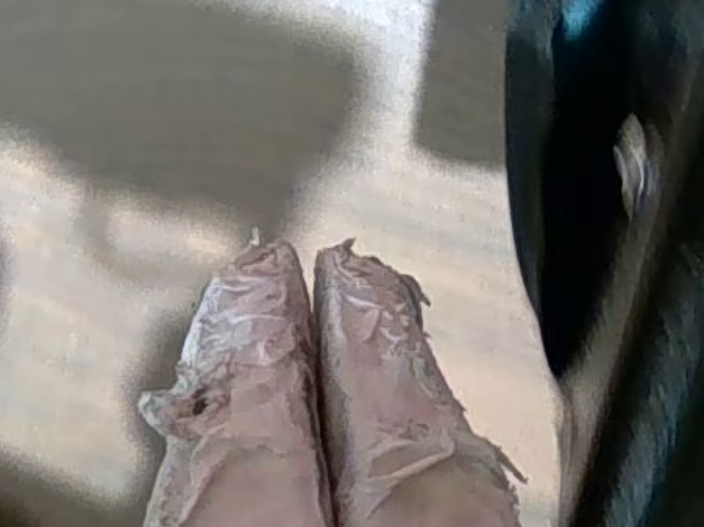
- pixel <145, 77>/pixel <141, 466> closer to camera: Pixel <145, 77>
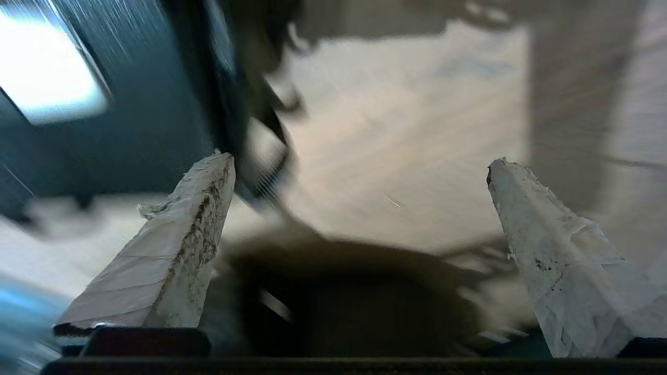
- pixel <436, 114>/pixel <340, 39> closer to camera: Pixel <340, 39>
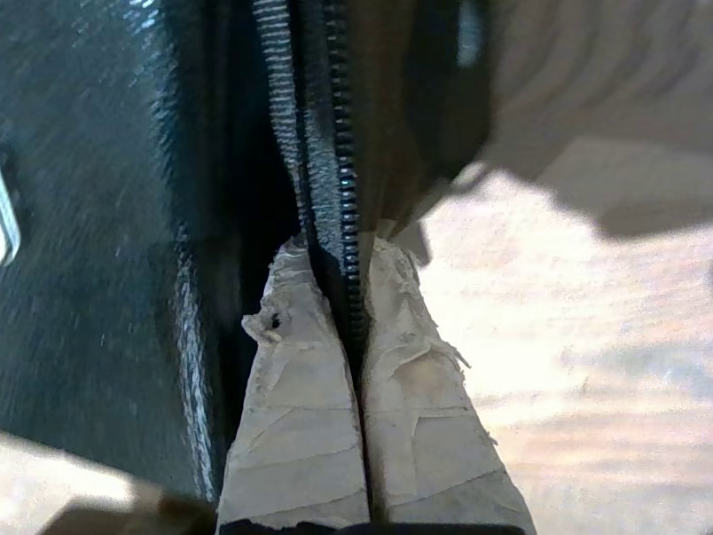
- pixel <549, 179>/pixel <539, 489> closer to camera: Pixel <549, 179>
